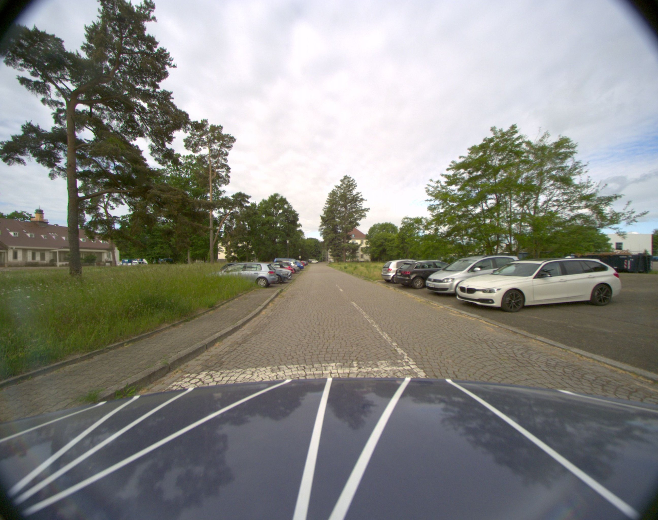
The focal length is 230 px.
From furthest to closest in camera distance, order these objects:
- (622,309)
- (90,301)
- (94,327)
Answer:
(622,309)
(90,301)
(94,327)

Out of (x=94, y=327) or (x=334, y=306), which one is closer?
(x=94, y=327)

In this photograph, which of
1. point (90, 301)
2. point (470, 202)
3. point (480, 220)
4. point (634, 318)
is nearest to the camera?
point (90, 301)

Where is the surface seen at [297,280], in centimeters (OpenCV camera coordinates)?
(-275, 154, 1950)

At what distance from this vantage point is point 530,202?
1701cm

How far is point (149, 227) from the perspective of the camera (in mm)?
14639

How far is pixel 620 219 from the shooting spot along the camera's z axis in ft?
47.9

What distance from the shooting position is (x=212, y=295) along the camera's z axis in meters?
8.26

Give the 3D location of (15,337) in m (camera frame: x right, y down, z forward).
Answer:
(-4.61, 1.09, 3.38)

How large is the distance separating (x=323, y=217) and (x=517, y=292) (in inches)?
2873

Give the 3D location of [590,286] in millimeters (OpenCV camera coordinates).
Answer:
(7480, 684, 6655)

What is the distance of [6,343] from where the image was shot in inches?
136

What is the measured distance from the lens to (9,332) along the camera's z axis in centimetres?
373

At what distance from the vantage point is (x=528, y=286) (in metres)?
6.52

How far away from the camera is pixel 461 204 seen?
16111mm

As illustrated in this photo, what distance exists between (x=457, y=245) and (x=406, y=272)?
27.0ft

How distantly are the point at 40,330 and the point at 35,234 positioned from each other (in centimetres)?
12415

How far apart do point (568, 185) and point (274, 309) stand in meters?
20.7

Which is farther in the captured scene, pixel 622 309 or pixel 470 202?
pixel 470 202

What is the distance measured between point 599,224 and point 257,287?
19549mm

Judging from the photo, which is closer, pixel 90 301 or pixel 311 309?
pixel 90 301

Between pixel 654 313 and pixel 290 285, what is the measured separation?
49.6 ft

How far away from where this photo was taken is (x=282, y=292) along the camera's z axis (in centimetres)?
1191
